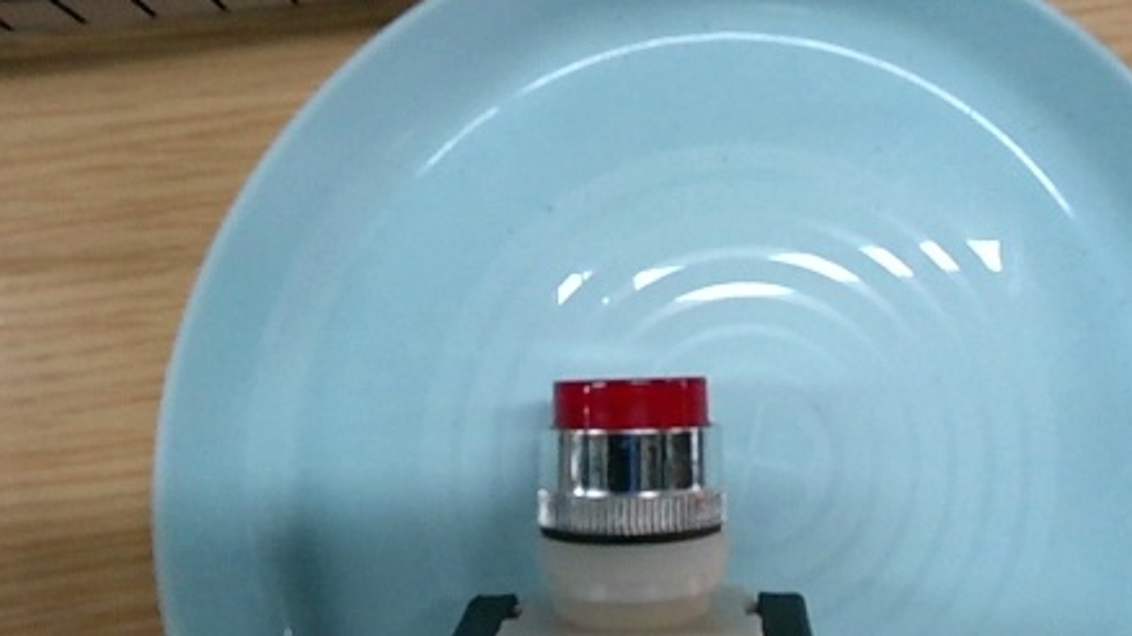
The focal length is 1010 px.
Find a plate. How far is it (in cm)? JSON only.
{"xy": [786, 159], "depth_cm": 17.9}
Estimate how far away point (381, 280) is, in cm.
16.4
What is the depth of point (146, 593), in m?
0.168
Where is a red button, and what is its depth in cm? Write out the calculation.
Position in the image: (668, 399)
Edges: (553, 407), (706, 402)
Size in the image = √((706 − 553)² + (407 − 402)²) = 153 px
True size ≈ 2.1 cm
Distance from the camera = focal length × true size / size in the image = 1010 × 2.1 / 153 = 13.9 cm
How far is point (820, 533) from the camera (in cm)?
17.3
